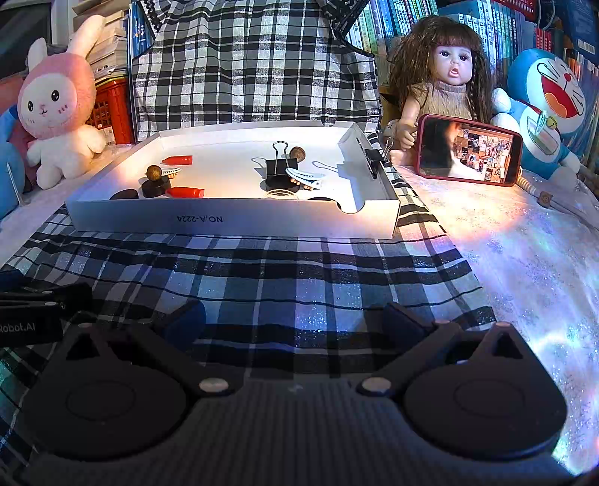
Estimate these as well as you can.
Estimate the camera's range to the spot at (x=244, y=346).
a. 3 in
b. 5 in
b.
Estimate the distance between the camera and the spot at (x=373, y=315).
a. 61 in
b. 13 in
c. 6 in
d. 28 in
c.
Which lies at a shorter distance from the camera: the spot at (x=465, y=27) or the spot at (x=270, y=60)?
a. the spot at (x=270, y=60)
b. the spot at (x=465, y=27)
b.
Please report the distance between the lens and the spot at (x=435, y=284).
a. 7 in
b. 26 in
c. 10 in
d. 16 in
a.
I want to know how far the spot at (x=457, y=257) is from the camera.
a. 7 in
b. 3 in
a.
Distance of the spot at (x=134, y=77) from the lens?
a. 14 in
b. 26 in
a.
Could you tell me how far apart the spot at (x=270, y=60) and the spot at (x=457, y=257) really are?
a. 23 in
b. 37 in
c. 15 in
c.
